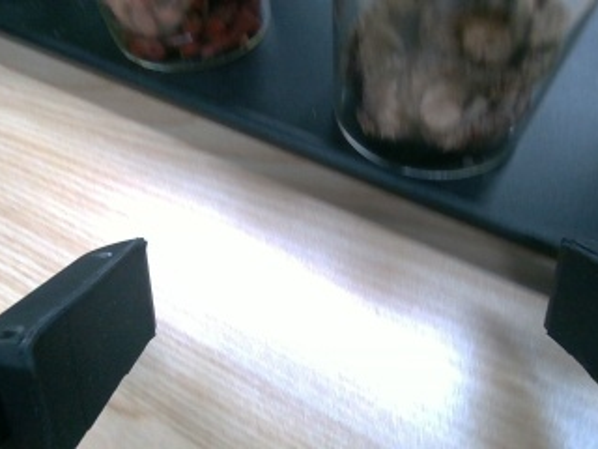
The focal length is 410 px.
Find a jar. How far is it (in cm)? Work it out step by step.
Position in the image: (176, 34)
Edge pixels: (113, 35), (262, 35)
Apparent size = 262 - 113 = 149 px
Real size ~ 5.6 cm
Depth = focal length * real size / apparent size = 410 * 5.6 / 149 = 15.4 cm
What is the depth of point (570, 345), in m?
0.08
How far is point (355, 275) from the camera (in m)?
0.12
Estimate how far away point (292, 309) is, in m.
0.12
